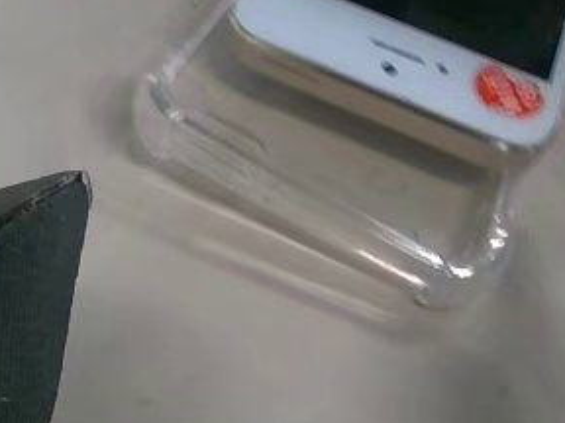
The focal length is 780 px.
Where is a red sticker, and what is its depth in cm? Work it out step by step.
Position in the image: (513, 96)
Edges: (475, 79), (542, 108)
Size in the image = √((542 − 475)² + (108 − 79)²) = 73 px
Real size ≈ 1.2 cm
Distance = focal length × real size / size in the image = 780 × 1.2 / 73 = 12.8 cm
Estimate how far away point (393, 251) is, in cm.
12.0
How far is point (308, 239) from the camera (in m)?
0.120
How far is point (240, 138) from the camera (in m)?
0.128
